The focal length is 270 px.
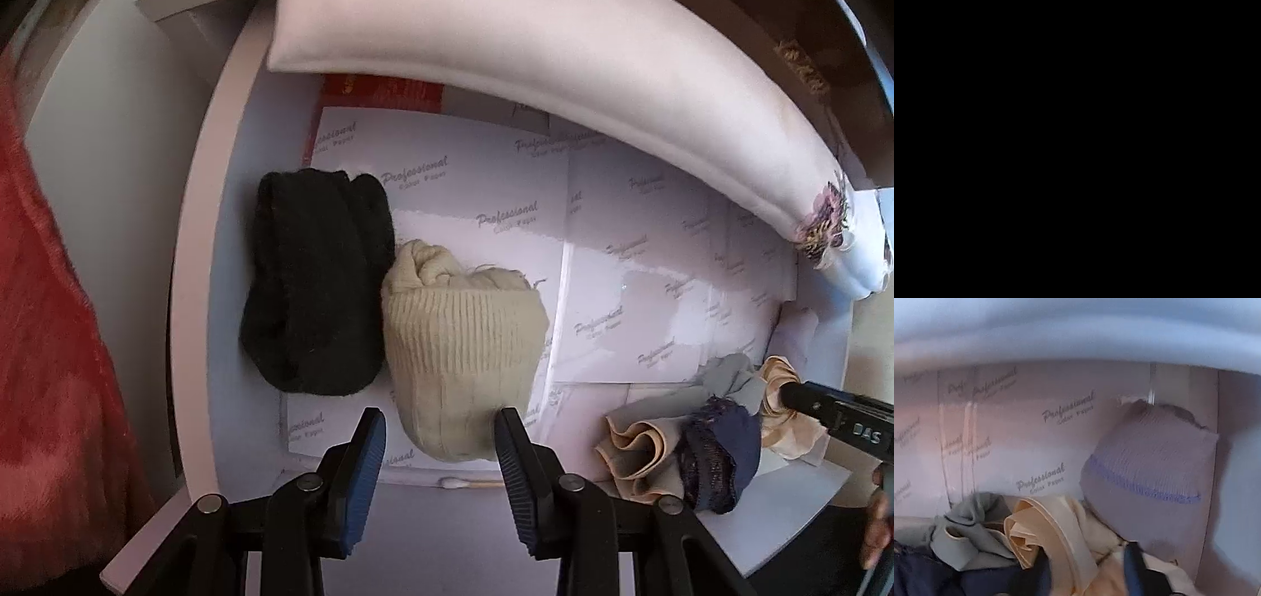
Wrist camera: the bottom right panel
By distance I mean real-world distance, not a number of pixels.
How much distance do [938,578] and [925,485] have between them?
86 millimetres

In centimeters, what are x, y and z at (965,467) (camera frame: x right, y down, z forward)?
(-9.0, 1.5, 20.1)

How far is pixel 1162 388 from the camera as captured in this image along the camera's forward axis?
0.617ft

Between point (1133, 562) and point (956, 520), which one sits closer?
point (1133, 562)

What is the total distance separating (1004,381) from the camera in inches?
7.58

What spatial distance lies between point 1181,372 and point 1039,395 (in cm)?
10.8

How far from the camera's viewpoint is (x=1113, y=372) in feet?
0.618

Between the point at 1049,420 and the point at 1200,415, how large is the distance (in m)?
0.115

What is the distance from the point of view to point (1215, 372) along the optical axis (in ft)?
0.597

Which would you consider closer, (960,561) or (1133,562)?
(1133,562)

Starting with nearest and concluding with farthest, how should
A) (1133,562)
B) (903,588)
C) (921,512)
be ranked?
1. (1133,562)
2. (903,588)
3. (921,512)

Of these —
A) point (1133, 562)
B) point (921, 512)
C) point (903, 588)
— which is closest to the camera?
point (1133, 562)

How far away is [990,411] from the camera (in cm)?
19.5

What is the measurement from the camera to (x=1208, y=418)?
18.7 cm

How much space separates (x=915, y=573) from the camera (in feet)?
0.511

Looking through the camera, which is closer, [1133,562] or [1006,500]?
[1133,562]

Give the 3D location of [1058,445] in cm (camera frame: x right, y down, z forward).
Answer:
(-1.4, -0.1, 19.6)

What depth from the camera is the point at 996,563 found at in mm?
171

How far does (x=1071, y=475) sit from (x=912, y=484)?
5.76 inches

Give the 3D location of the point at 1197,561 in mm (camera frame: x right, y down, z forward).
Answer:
(105, 98, 199)

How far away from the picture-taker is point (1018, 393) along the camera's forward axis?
0.634ft

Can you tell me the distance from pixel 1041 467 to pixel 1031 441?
0.070ft

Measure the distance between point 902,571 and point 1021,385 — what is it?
17.2cm
